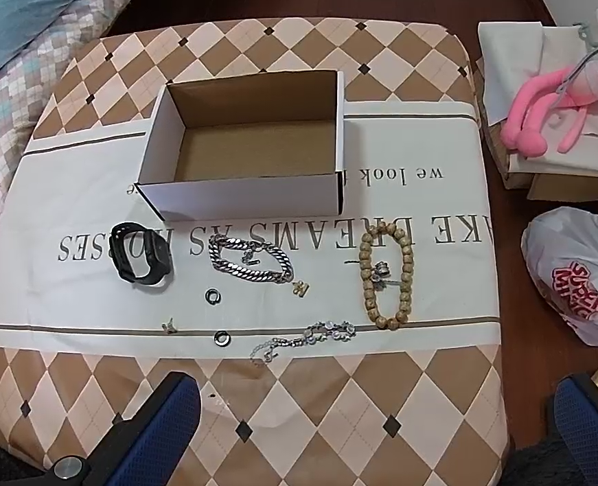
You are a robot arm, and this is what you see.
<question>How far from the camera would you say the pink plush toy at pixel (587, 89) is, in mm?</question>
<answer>Around 685 millimetres.</answer>
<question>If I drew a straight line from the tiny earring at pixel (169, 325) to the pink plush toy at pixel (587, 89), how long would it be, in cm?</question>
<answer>Around 86.6 centimetres.</answer>
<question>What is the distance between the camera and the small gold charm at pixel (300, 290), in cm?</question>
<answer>Around 36.8 centimetres.</answer>
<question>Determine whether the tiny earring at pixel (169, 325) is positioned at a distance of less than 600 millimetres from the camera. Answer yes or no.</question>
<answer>Yes.</answer>
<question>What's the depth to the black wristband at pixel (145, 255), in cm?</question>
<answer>Around 40.0 centimetres.</answer>
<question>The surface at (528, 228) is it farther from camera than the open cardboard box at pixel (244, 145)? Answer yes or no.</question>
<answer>Yes.</answer>
